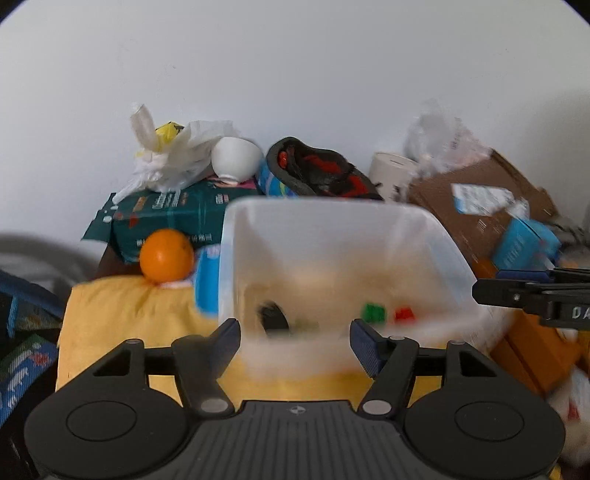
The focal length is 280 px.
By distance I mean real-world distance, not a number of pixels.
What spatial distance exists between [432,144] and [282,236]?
449mm

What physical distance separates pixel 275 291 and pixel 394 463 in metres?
0.359

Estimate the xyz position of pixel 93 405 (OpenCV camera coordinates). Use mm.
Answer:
(-52, 37, 49)

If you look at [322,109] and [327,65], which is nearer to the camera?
[327,65]

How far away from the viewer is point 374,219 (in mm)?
344

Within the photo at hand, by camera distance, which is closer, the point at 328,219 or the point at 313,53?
the point at 328,219

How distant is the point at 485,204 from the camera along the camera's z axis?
15.79 inches

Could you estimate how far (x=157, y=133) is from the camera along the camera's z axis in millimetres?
347

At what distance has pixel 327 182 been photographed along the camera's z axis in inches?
23.91

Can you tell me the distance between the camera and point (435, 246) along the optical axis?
1.081 feet

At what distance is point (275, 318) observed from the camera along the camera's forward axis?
13.29 inches

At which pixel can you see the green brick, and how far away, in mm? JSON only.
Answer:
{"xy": [373, 313], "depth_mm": 367}

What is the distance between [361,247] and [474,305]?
6.93 inches

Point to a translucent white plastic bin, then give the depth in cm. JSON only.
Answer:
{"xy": [228, 258], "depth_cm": 24.2}

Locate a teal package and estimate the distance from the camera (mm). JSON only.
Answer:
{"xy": [177, 214], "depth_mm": 399}

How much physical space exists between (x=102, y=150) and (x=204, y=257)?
42.9 cm

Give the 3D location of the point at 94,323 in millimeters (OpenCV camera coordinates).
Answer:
(-261, 80, 282)

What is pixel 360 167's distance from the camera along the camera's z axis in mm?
622

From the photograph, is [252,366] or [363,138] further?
[363,138]

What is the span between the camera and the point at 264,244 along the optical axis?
0.346 m

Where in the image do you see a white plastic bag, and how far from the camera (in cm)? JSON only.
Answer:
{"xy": [173, 155], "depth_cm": 37.8}
